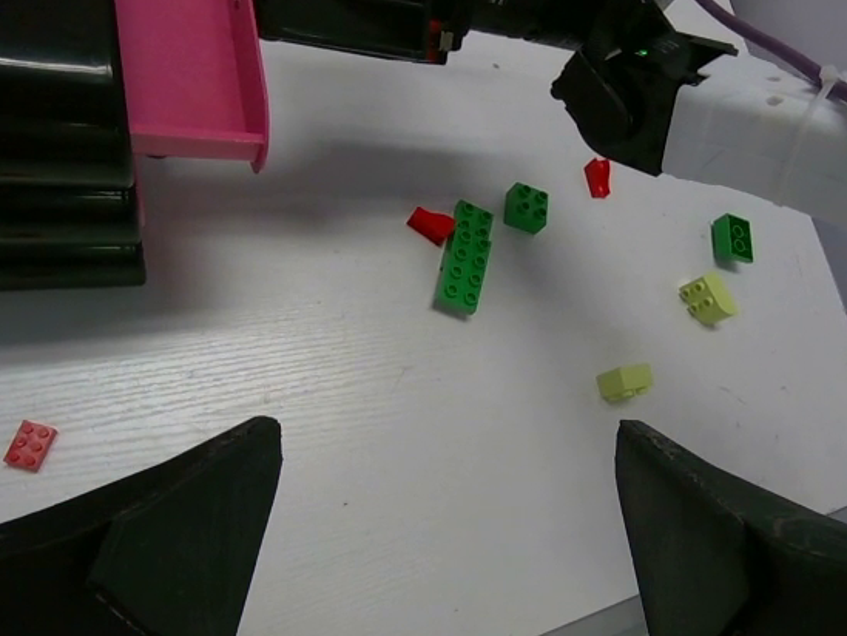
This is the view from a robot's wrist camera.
distance camera the small green brick at <528, 204>
Answer:
roughly 20.0 in
From the wrist camera view, how far is the small red lego at <34, 439> from the fingertips?
Answer:
roughly 11.7 in
How far should you strafe to line up with the small green brick at <528, 204>?
Answer:
right by 2.1 in
